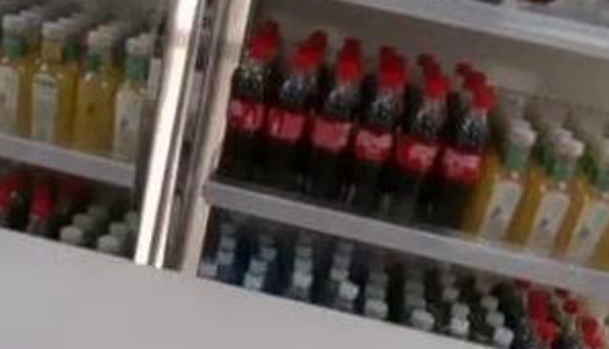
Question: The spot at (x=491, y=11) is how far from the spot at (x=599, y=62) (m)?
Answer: 0.448 meters

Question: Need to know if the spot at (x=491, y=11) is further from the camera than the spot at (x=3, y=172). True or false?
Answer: False

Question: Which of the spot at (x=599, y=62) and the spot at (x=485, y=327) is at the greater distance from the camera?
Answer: The spot at (x=599, y=62)

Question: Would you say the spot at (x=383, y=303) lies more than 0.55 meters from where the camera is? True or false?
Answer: True

